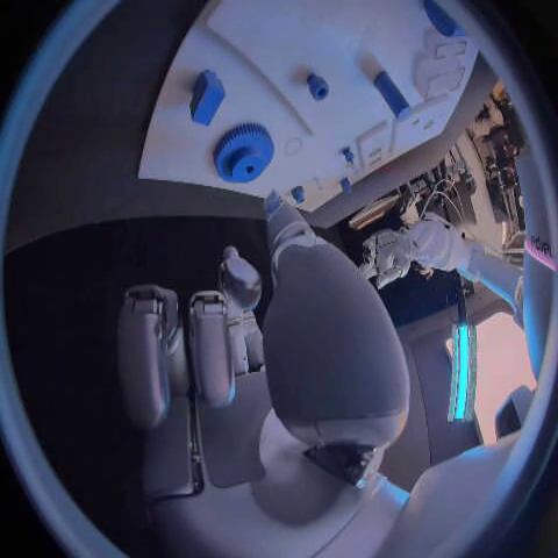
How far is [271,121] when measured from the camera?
0.117 m

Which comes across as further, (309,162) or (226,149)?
(309,162)

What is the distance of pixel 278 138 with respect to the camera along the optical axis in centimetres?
14.1

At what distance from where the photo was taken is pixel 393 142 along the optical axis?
18.8 cm

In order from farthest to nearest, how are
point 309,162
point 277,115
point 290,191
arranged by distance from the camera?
point 290,191, point 309,162, point 277,115

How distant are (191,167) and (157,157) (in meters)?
0.036

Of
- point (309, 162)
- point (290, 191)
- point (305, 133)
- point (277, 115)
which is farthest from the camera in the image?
point (290, 191)

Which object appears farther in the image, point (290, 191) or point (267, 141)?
point (290, 191)

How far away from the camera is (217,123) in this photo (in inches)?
3.88

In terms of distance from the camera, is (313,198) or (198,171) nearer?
(198,171)

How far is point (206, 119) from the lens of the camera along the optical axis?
7.0 centimetres

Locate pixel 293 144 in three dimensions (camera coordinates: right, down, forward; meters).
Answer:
(0.022, -0.126, 0.157)

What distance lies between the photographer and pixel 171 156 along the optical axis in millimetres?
104

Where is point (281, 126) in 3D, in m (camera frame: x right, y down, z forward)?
(0.007, -0.120, 0.126)

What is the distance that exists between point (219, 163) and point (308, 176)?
163mm

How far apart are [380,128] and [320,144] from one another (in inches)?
3.83

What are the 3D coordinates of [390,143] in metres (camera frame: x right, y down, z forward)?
(0.199, -0.188, 0.188)

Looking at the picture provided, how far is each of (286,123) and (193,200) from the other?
0.452ft

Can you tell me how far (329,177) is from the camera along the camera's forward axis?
10.32 inches

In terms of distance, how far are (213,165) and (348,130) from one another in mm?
170

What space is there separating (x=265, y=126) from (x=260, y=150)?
0.80 inches

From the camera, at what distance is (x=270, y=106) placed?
0.101m

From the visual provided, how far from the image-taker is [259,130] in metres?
0.115
